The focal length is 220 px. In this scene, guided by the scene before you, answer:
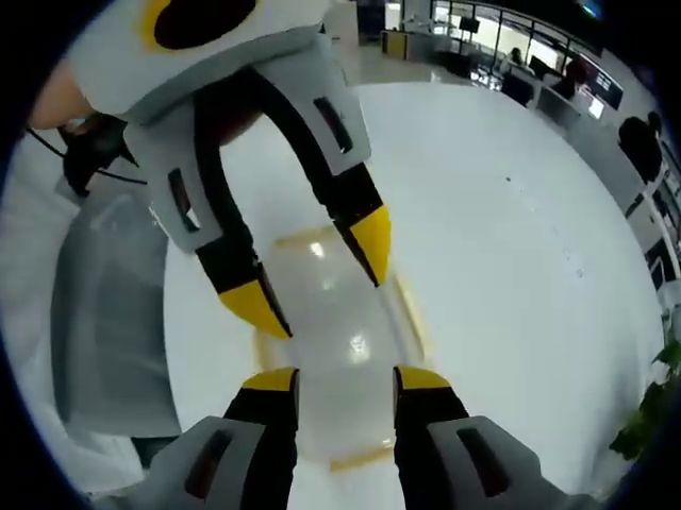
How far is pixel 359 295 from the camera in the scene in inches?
9.17

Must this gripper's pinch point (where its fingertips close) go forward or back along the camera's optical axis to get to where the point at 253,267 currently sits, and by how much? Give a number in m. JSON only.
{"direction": "back", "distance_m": 0.035}

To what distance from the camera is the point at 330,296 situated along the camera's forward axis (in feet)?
0.77

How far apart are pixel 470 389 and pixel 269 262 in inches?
10.46

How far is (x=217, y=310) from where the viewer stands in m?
0.23

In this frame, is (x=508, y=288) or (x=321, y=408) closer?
(x=321, y=408)

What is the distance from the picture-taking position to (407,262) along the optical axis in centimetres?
24.5

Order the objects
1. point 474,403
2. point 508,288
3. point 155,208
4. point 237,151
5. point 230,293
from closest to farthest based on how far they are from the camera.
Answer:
point 155,208 → point 230,293 → point 474,403 → point 508,288 → point 237,151

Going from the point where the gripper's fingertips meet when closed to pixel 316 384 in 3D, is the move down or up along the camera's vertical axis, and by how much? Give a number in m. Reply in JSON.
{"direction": "down", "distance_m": 0.064}

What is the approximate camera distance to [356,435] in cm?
16.7

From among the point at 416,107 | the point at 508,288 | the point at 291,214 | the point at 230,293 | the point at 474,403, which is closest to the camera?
the point at 230,293

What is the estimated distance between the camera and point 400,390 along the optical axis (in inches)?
3.27

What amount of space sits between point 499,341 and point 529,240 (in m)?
0.17

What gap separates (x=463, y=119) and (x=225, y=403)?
0.69 metres

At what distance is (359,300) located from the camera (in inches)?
9.08

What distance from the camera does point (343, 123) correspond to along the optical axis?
80 millimetres

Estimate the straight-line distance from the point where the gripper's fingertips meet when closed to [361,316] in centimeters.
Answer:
9.5

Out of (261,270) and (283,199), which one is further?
(283,199)

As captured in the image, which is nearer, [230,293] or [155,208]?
[155,208]

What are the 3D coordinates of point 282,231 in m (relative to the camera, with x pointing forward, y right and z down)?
(0.278, -0.077, -0.038)

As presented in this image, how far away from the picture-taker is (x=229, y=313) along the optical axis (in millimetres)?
232

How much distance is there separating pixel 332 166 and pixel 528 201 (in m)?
0.38

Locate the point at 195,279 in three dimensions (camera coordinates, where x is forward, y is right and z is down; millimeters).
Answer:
(255, -199, 26)

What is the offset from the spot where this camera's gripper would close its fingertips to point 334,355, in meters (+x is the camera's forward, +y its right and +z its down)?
(0.078, -0.020, 0.037)

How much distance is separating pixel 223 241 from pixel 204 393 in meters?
0.22

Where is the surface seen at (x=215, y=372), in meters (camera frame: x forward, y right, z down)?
(0.201, -0.143, 0.125)

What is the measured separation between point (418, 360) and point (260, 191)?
0.31 metres
